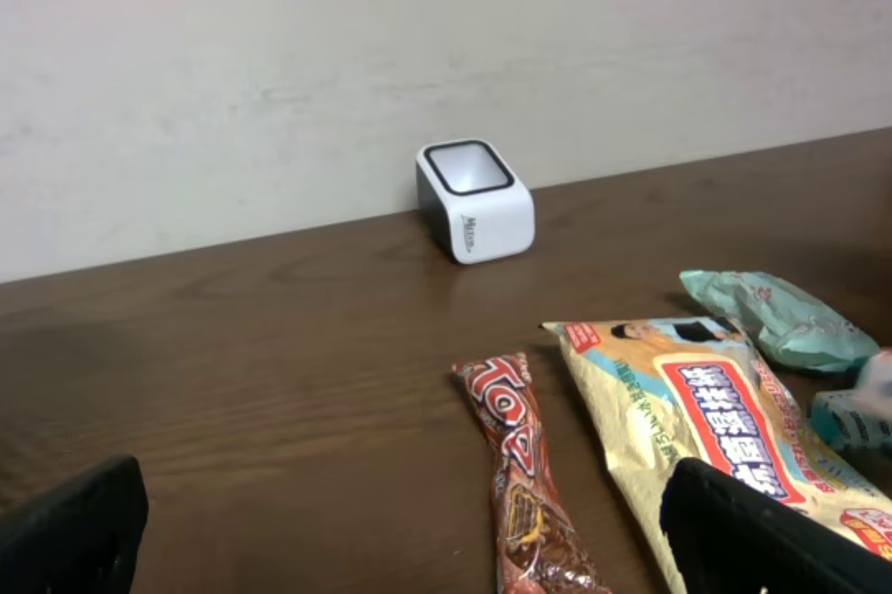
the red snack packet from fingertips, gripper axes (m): 0.064 to the right, 0.136 down and 0.089 forward
